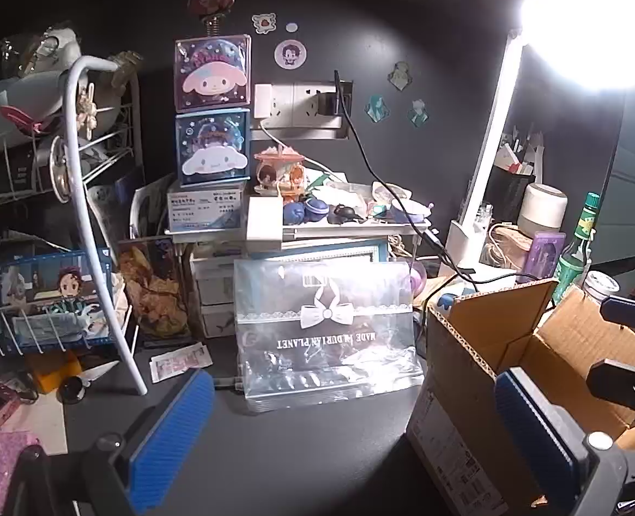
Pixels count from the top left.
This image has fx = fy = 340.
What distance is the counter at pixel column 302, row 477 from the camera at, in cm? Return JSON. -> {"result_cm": 27.9}
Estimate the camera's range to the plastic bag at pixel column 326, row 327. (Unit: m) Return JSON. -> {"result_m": 0.400}
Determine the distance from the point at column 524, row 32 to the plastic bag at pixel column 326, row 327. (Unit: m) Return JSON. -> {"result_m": 0.472}
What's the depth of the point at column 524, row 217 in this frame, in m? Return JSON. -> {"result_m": 0.560}
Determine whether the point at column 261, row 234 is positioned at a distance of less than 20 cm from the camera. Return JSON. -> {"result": false}
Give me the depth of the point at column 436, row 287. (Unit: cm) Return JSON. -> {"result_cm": 51.2}
